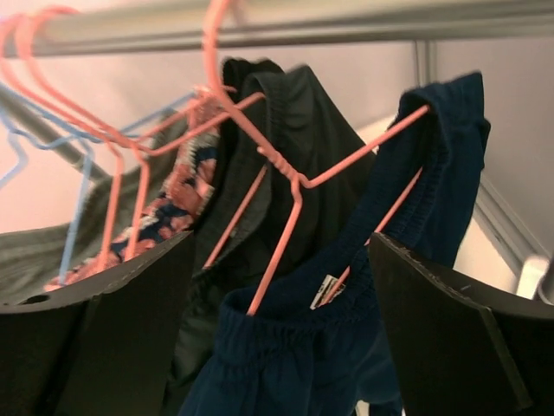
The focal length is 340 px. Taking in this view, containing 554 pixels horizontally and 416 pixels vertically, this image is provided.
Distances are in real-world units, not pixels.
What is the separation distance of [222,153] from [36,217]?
65.6cm

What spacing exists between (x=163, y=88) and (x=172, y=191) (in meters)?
0.322

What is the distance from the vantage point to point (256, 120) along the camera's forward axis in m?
0.329

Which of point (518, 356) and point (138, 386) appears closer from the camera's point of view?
point (518, 356)

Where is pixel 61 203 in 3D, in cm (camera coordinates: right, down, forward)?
(-49.2, 3.8, 74.1)

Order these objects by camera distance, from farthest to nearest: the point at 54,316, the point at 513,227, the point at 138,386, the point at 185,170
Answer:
the point at 513,227
the point at 185,170
the point at 138,386
the point at 54,316

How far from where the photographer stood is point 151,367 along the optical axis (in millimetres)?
100

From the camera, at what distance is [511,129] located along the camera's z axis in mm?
490

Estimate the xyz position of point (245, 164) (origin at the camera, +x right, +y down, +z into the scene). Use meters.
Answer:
(-0.037, -0.025, 0.352)

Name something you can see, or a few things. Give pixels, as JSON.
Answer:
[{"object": "rail", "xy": [303, 22]}]

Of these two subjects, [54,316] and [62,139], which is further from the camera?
[62,139]

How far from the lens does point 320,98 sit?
1.177 feet

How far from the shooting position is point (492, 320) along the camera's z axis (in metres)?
0.070

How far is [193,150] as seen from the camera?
0.354 meters

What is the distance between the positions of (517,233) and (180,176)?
50.6 centimetres

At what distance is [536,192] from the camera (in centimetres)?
47.5

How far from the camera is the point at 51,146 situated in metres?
0.635

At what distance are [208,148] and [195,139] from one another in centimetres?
1.8
